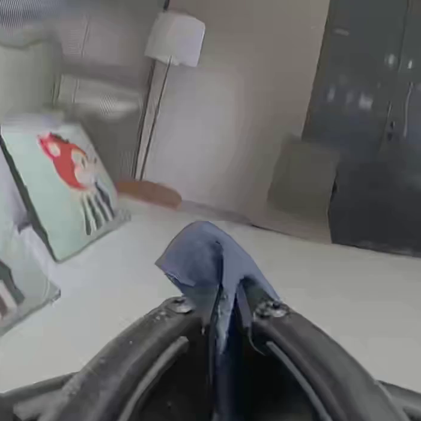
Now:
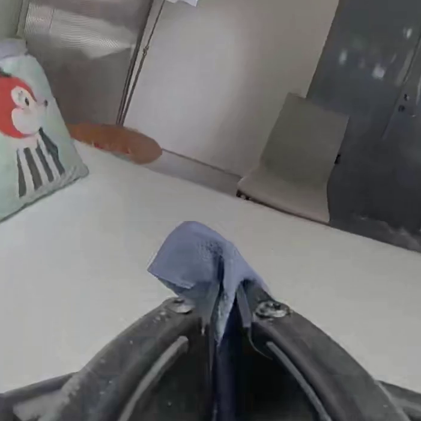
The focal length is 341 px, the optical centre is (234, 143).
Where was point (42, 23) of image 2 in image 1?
[69, 92]
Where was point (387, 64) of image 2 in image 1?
[372, 93]
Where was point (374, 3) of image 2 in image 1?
[353, 44]
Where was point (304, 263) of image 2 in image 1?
[312, 269]
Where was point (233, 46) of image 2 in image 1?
[232, 98]
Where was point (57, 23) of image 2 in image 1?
[81, 91]
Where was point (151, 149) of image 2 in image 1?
[173, 197]
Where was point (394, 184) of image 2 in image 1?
[392, 206]
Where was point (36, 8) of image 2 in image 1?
[64, 79]
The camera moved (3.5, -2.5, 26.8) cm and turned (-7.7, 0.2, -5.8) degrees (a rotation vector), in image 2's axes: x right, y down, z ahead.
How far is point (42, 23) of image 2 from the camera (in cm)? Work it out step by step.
In image 1: (69, 92)
Lens distortion: too large to triangulate
Depth by eye: about 131.8 cm
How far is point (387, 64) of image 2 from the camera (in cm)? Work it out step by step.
In image 1: (372, 93)
Lens distortion: too large to triangulate
Depth by eye: about 244.9 cm
